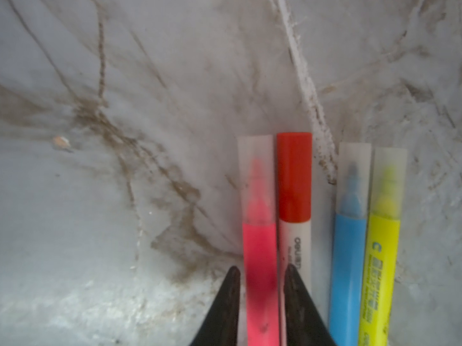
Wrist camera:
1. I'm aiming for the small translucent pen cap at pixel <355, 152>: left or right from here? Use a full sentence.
The side of the gripper that the small translucent pen cap at pixel <355, 152> is on is the right.
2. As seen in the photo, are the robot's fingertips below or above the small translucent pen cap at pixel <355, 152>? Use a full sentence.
The robot's fingertips appear below the small translucent pen cap at pixel <355, 152> in the photo.
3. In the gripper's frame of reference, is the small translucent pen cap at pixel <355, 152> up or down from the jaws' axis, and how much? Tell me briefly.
Shift 4.2 cm up.
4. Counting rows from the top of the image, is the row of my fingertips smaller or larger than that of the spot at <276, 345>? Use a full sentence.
The row number is smaller for the fingertips.
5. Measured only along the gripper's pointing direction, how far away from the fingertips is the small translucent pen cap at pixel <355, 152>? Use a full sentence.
Measured along the approach axis, the fingertips are short of the small translucent pen cap at pixel <355, 152> by 3.4 cm.
